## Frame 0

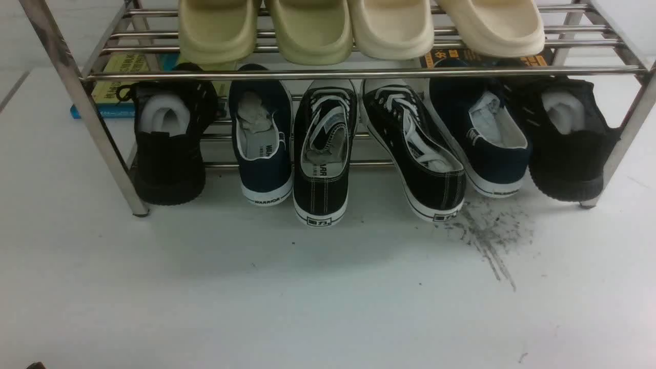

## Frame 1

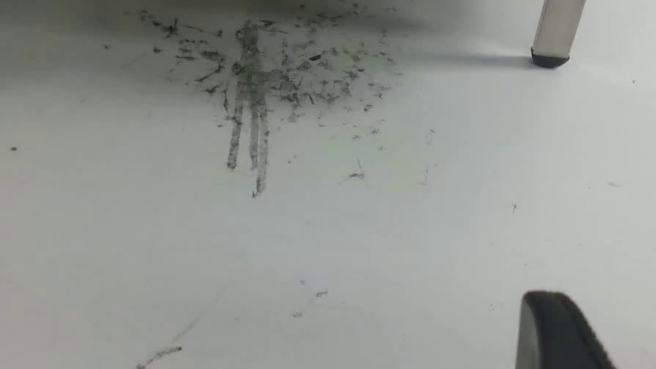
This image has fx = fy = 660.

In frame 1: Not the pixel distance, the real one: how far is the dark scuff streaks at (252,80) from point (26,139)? ~11.6 cm
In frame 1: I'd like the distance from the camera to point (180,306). ~25.6 cm
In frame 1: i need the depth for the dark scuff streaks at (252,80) ~36.5 cm
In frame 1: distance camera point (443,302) ~26.2 cm
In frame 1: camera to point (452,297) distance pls ~26.4 cm
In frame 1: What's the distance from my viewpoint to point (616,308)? ~26.3 cm
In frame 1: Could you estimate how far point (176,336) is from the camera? ~24.7 cm
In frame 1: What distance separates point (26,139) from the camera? ~32.4 cm
